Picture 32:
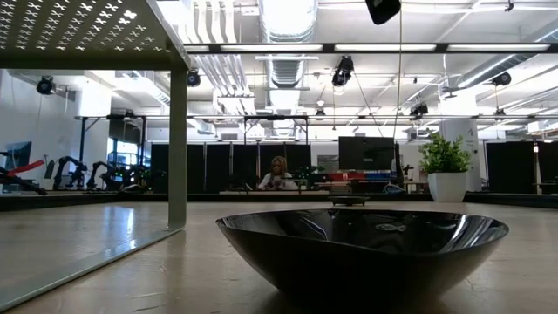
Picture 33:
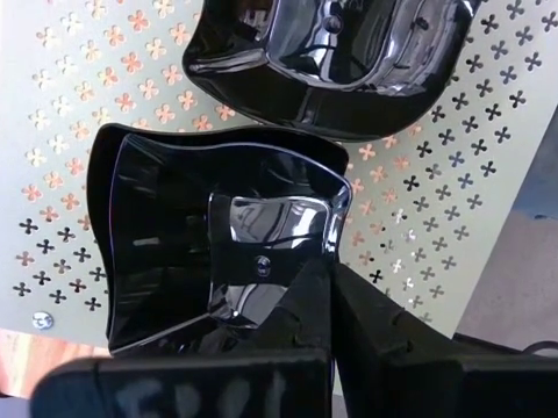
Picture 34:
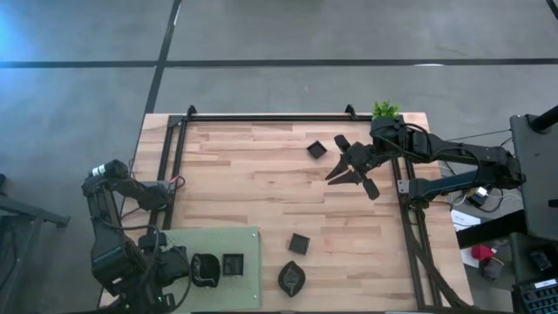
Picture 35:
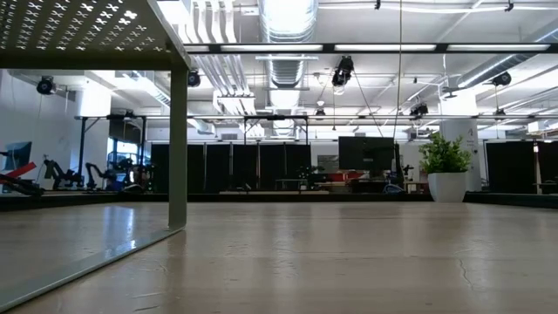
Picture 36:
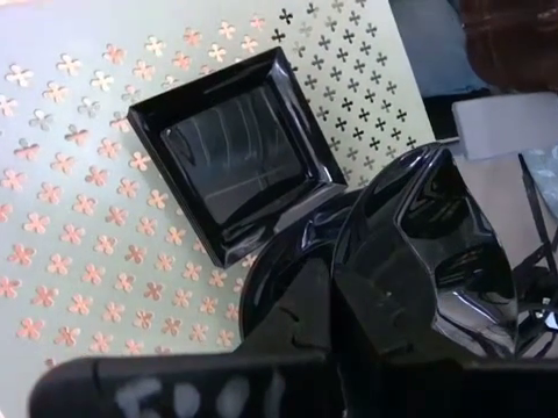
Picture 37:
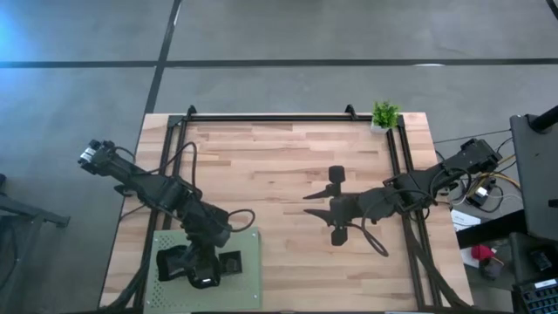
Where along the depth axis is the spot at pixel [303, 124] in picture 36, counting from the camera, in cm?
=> 15.3
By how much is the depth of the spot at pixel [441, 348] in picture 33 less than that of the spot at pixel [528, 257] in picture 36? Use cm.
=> 185.7
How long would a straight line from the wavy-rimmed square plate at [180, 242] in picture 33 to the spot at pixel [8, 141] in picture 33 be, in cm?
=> 9.1
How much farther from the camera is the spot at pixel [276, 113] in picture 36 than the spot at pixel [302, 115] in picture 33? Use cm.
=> 2.7
